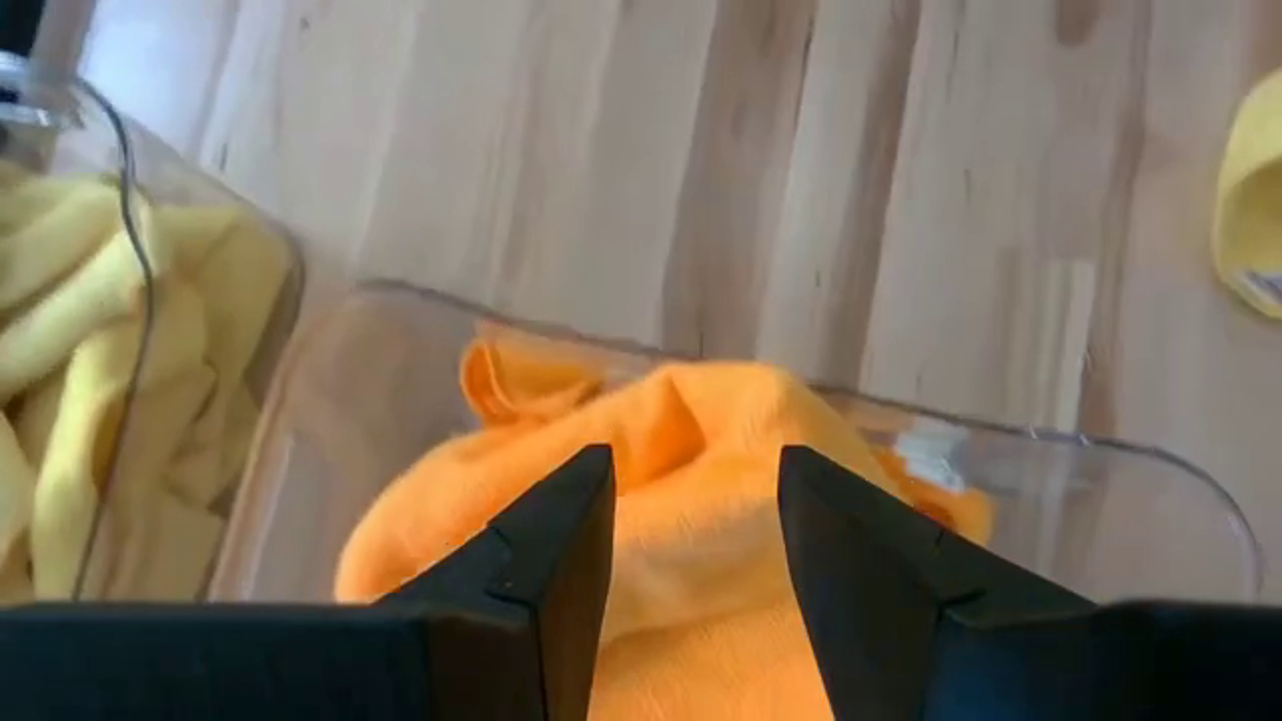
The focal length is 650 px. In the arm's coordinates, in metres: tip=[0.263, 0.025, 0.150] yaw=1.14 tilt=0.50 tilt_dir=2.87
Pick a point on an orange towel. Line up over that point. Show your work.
Orange towel: pixel (706, 519)
Where the gripper would land: (707, 470)
Gap right in the picture ≈ 0.000 m
Gap up in the picture ≈ -0.013 m
Picture right, in the arm's axes = (cos(yaw), sin(yaw)) = (cos(1.14), sin(1.14)) = (0.418, 0.909)
Picture up, in the arm's axes = (-sin(yaw), cos(yaw)) = (-0.909, 0.418)
Move = gap right × picture right + gap up × picture up = 0.000 × (0.418, 0.909) + (-0.013) × (-0.909, 0.418) = (0.012, -0.005) m
Target = tip + move = (0.263, 0.025) + (0.012, -0.005) = (0.275, 0.020) m
Distance to move = √(0.012² + (-0.005)²) = 0.013 m
Lined up to begin with (within 0.02 m)? 0.013 < 0.02, so yes
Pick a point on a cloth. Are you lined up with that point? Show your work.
Cloth: pixel (1248, 199)
Where the gripper would land: (707, 470)
Gap right in the picture ≈ 0.205 m
Gap up in the picture ≈ 0.100 m
Picture right, in the arm's axes = (cos(yaw), sin(yaw)) = (cos(1.14), sin(1.14)) = (0.418, 0.909)
Picture up, in the arm's axes = (-sin(yaw), cos(yaw)) = (-0.909, 0.418)
Move = gap right × picture right + gap up × picture up = 0.205 × (0.418, 0.909) + 0.100 × (-0.909, 0.418) = (-0.005, 0.228) m
Target = tip + move = (0.263, 0.025) + (-0.005, 0.228) = (0.258, 0.253) m
Distance to move = √((-0.005)² + 0.228²) = 0.228 m
Lined up (within 0.02 m)? 0.228 ≥ 0.02, so no
